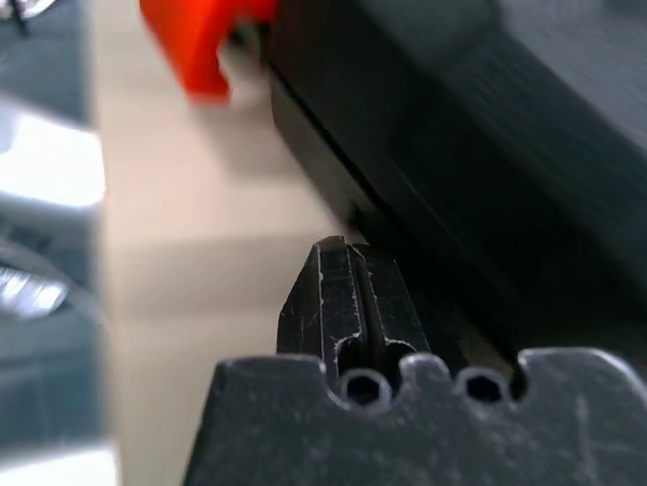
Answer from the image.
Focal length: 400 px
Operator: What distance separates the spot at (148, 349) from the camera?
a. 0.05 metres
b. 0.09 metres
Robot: b.
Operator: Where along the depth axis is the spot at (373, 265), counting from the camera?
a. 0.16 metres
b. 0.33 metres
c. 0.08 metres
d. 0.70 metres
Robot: c.
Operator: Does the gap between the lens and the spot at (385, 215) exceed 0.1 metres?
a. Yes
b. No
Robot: b.
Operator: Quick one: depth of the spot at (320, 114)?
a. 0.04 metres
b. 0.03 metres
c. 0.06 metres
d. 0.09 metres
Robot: d.
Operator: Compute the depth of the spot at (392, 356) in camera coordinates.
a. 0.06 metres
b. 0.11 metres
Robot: a.
